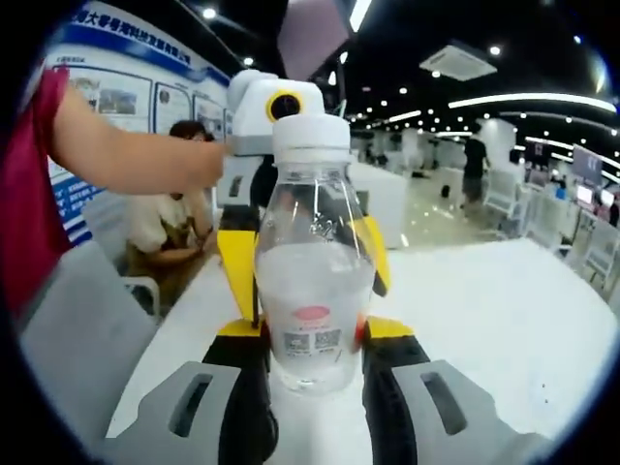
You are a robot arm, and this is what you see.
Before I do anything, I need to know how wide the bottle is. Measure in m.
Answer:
0.048 m
